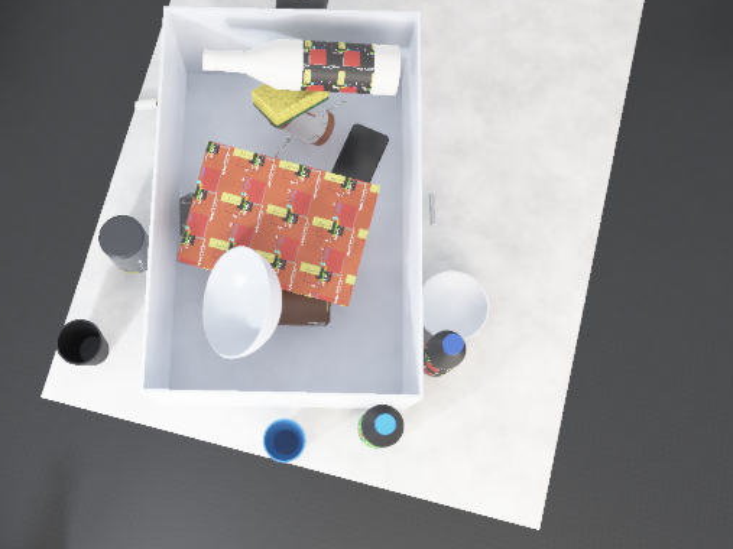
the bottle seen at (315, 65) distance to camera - 4.2 feet
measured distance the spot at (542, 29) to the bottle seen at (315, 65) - 1.7 feet
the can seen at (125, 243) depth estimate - 4.3 feet
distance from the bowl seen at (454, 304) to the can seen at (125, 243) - 1.8 feet
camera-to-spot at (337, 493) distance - 7.4 feet
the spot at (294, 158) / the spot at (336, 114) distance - 0.4 feet
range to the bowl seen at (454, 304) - 4.7 feet
